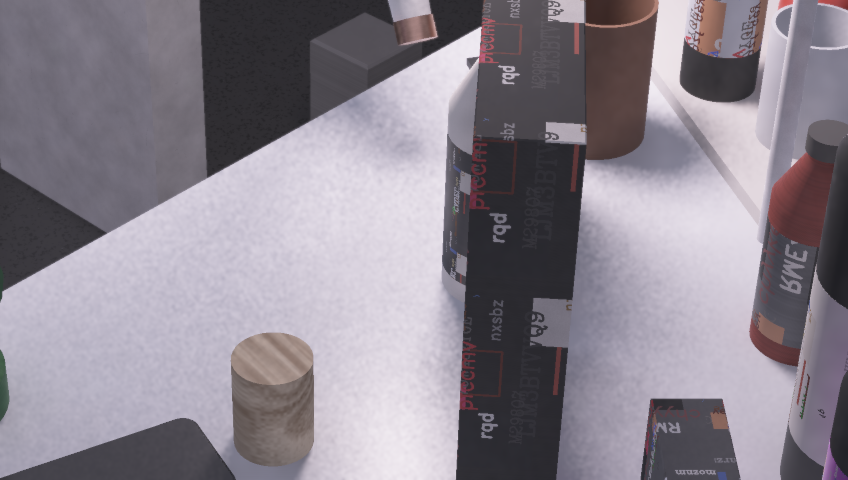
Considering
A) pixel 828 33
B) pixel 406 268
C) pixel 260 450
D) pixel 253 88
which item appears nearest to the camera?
pixel 260 450

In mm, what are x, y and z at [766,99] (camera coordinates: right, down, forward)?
(255, -105, 1477)

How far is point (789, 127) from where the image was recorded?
1355 millimetres

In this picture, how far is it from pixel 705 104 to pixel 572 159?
1.874 ft

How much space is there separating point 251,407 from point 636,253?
13.51 inches

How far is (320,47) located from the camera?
2600 mm

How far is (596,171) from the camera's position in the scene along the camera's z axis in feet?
4.868

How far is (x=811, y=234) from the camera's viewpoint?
1.243m

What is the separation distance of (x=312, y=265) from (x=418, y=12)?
210 mm

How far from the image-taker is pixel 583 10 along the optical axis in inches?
43.08

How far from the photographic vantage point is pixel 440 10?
319.8 cm

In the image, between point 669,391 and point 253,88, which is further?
point 253,88

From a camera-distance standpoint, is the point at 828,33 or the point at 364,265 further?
the point at 828,33

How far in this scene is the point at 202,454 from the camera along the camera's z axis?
1207 mm

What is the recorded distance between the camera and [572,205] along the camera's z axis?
3.307 feet

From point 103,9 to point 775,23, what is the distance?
3.932ft

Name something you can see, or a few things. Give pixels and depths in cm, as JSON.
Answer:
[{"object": "bottle", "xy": [793, 246], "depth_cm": 125.4}]

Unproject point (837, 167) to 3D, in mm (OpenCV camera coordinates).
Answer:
(225, -39, 1081)
